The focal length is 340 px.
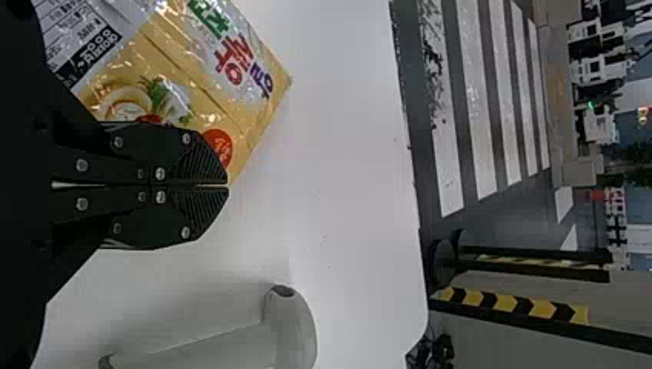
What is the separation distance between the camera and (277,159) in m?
0.344

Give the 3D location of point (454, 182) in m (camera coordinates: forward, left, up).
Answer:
(2.515, -0.928, 0.006)

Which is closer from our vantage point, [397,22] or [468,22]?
[397,22]

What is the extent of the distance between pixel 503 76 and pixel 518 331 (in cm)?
282.1

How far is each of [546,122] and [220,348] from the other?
247.34 inches

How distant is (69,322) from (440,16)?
9.364 feet

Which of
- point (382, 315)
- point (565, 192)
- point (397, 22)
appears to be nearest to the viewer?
point (382, 315)

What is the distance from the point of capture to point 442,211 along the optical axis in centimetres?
233.8

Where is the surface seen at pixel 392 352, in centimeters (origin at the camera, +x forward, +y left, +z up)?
(47.4, -8.8, -24.2)

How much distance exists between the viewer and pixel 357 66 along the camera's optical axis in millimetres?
453

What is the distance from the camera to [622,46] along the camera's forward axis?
7.106 meters

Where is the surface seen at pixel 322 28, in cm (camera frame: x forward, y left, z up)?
(40.6, 1.1, 18.9)

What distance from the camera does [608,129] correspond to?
23.482 feet

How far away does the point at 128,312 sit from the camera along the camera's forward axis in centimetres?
23.7

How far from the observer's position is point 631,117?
1048.1 cm

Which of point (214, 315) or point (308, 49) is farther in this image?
point (308, 49)

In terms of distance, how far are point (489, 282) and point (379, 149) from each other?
2.082 m

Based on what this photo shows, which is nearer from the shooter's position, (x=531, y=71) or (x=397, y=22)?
(x=397, y=22)

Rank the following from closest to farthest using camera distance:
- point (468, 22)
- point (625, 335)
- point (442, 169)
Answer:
point (625, 335)
point (442, 169)
point (468, 22)

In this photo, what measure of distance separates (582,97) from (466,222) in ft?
24.277

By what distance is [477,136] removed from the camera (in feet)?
9.672

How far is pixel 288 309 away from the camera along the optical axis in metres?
0.271

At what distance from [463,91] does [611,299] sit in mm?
1744
